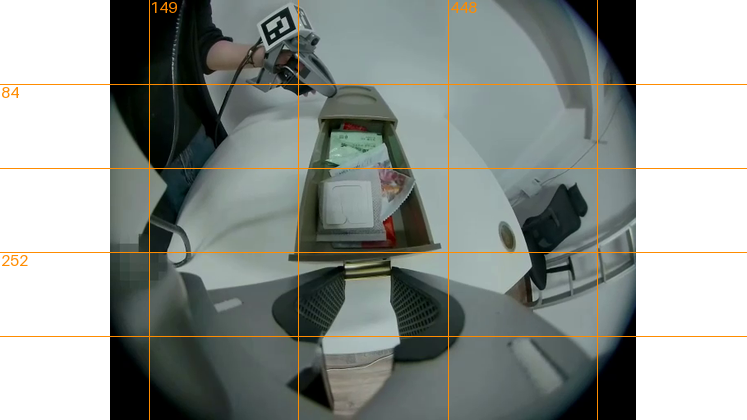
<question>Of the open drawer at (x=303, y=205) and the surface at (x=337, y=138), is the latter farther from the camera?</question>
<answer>Yes</answer>
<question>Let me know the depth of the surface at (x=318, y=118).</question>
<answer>~14.9 centimeters</answer>
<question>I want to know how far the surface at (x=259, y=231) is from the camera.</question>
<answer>~13.0 centimeters</answer>
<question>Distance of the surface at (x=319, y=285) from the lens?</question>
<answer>~6.7 centimeters</answer>
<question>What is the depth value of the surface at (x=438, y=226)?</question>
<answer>~17.0 centimeters</answer>
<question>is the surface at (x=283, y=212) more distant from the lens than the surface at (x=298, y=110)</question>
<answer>No</answer>
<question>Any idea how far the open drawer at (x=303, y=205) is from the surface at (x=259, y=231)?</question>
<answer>~10.1 centimeters</answer>
